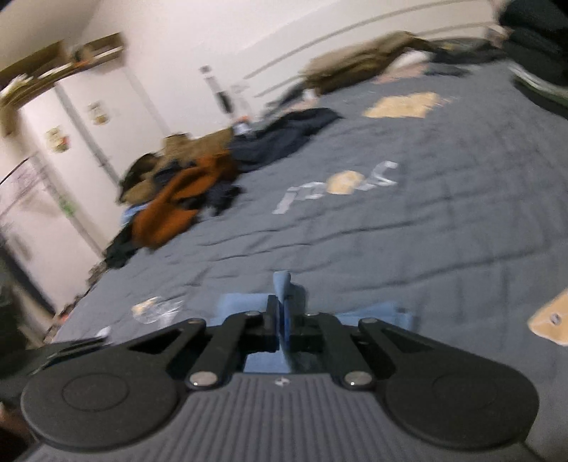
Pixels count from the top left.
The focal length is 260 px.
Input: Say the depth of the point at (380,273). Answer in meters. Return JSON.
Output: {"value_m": 0.24}
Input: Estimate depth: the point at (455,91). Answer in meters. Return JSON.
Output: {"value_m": 0.50}
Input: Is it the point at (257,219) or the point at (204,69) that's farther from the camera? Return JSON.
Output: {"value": "point at (204,69)"}
